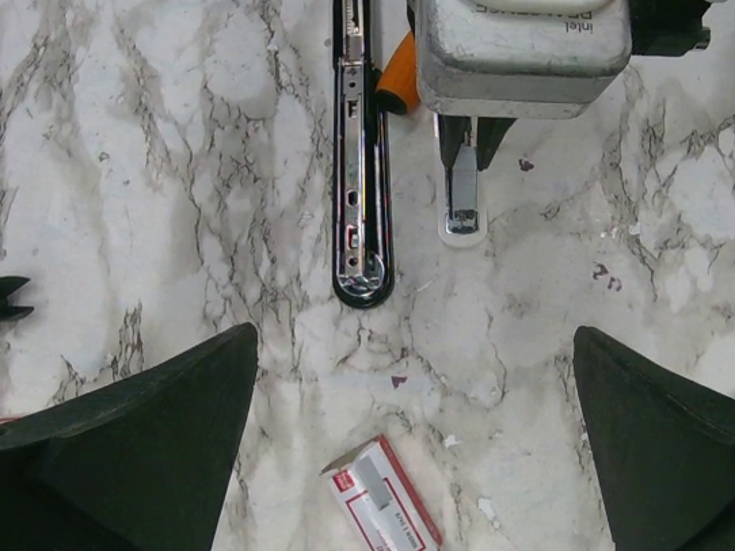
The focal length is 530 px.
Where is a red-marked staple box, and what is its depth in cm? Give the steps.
Pixel: (385, 527)
Opposite edges: (365, 541), (426, 509)
Span in pixels = √((426 - 365)² + (541 - 509)²) = 69 px
Physical span ≈ 3.7 cm
Depth = focal length · physical span / span in pixels = 530 · 3.7 / 69 = 28.4 cm
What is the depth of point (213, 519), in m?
0.121
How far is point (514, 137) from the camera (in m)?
0.334
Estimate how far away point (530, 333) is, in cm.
31.4
